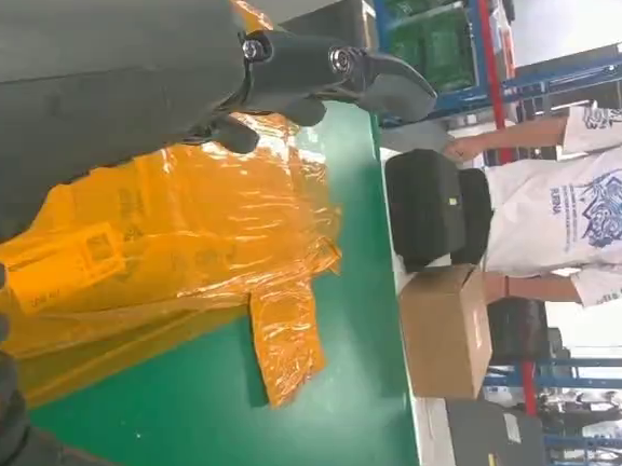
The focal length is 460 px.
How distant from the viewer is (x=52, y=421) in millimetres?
282

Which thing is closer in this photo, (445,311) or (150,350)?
(150,350)

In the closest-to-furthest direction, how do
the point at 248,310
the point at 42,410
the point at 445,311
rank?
the point at 42,410 < the point at 248,310 < the point at 445,311

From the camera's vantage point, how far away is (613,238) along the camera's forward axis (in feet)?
3.561

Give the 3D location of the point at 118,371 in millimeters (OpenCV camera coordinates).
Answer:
(-134, 97, 326)

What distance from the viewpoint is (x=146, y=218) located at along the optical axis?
354 mm

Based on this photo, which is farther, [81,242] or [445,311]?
[445,311]

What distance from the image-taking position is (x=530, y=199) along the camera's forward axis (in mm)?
1157

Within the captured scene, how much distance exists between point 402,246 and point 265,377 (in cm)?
50.6

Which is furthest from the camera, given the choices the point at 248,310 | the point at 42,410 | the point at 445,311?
the point at 445,311

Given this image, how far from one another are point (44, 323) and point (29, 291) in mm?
21

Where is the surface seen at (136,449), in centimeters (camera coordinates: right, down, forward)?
(-12.3, 15.4, 32.9)

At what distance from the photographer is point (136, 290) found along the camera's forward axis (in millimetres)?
338

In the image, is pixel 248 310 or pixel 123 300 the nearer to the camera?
pixel 123 300

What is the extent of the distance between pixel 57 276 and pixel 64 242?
22 mm

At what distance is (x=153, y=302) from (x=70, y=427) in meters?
0.097

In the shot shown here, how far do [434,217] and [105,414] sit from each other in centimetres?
68.2

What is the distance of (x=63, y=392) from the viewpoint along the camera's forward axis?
0.949 feet

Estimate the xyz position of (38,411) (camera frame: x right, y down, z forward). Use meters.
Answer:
(-0.161, 0.106, 0.276)

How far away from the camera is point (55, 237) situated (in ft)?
0.958

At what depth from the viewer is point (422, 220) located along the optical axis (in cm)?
86.9

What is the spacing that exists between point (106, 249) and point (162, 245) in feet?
0.162

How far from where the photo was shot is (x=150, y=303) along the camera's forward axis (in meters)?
0.347
